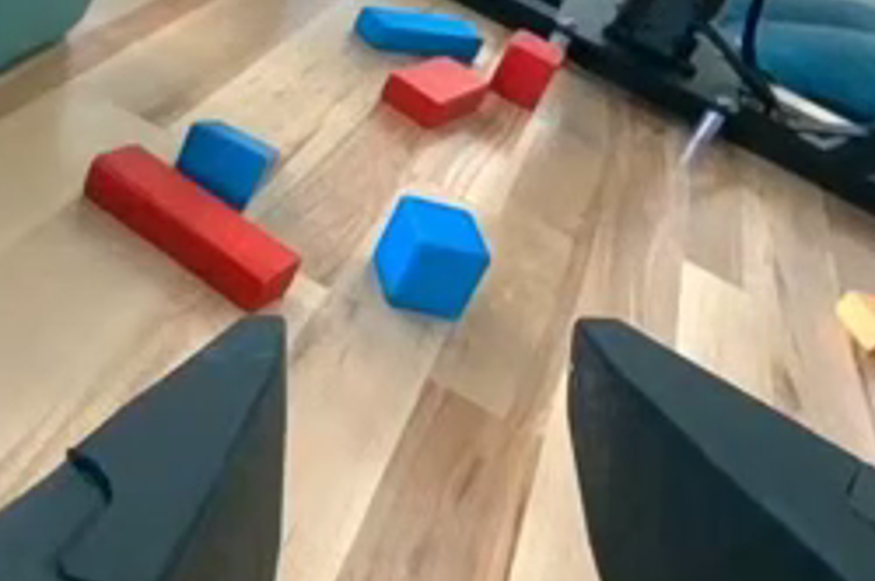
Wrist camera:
[request] Sharing only one half of the picture, right or left, which half would mostly show the red bar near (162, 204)?
[reply] left
[request] Using only one horizontal arrow key, which one, right or left, walks a crosshair from the red bar onto the blue block near (432, 257)?
[reply] right
